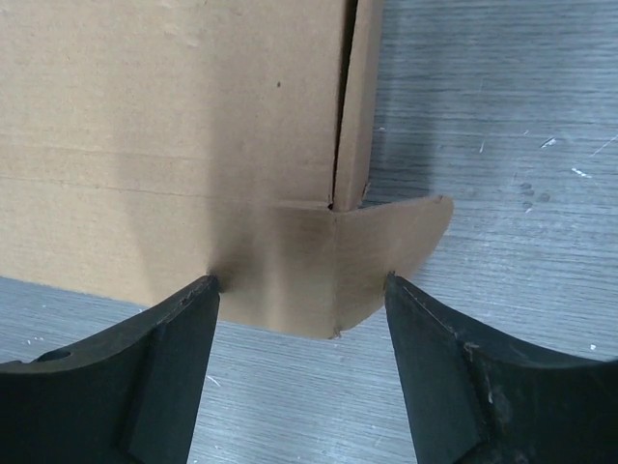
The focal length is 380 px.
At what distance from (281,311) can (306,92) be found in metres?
0.079

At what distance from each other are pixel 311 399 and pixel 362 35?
18.7 cm

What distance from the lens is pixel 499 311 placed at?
17.8 centimetres

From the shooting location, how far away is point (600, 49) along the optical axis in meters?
0.143

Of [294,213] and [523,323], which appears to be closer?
[294,213]

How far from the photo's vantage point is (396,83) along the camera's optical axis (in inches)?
6.45

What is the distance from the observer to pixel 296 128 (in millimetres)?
120

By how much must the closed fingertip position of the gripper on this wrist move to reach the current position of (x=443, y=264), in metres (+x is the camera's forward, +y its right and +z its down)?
(0.030, 0.068, -0.005)

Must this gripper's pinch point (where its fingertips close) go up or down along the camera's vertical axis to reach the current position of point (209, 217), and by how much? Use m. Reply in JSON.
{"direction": "up", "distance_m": 0.024}

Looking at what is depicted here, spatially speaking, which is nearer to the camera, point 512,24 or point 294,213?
point 294,213

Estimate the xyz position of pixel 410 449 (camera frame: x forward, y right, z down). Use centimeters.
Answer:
(21.0, 6.0, 11.9)

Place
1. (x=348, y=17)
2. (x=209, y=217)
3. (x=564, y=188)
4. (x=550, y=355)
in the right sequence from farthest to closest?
(x=564, y=188), (x=209, y=217), (x=348, y=17), (x=550, y=355)

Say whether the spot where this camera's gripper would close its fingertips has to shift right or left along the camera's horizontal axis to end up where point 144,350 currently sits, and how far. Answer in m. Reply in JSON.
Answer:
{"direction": "left", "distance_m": 0.033}

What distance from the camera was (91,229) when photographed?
0.503 ft

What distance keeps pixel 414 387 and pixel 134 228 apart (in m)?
0.115

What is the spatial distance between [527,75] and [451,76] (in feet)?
0.096

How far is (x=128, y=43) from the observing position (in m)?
0.129

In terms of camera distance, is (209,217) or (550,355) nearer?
(550,355)

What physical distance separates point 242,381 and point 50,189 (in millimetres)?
145

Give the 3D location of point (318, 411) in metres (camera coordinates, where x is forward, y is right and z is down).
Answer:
(0.219, 0.008, 0.101)

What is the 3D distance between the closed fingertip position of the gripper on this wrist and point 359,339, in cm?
7.1

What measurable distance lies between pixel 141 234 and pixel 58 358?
0.081m

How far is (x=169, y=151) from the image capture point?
0.441ft

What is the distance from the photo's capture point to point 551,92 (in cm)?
15.1

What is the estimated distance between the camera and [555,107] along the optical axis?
15.2 centimetres

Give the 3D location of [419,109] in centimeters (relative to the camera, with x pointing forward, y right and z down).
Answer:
(16.4, 5.0, -5.5)

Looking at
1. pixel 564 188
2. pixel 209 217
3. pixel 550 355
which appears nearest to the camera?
pixel 550 355
